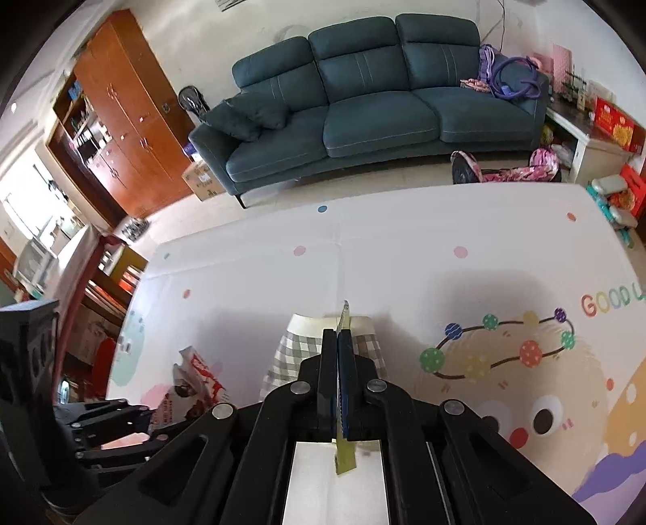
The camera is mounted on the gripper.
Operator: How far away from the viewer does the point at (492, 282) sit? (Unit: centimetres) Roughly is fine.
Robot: 17 cm.
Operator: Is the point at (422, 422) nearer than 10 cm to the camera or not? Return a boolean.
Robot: True
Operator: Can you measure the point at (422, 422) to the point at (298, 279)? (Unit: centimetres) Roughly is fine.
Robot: 18 cm.
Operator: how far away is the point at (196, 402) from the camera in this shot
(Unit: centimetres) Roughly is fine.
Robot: 13 cm.
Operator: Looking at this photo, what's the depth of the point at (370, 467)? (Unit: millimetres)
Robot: 121 mm.
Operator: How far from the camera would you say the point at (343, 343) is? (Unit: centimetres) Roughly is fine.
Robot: 10 cm.
